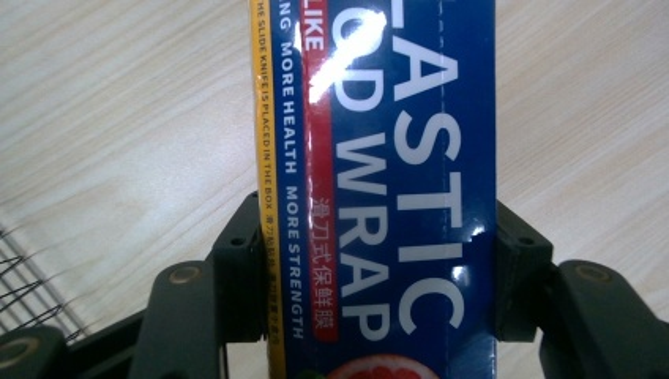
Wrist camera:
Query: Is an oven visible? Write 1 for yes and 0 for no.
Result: 0
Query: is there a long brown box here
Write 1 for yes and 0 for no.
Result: 0
